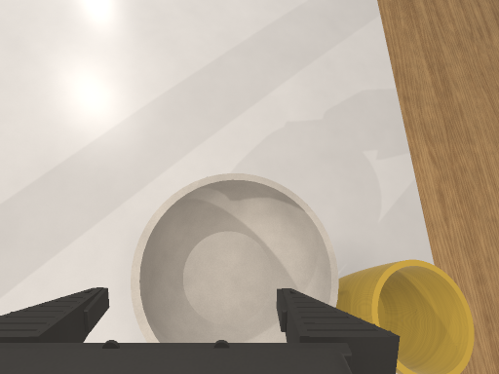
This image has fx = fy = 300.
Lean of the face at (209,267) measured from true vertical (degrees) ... 90
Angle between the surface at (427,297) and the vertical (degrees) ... 3
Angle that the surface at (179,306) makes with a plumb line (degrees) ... 43
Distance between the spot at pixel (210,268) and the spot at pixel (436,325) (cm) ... 17
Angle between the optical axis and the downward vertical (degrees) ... 23
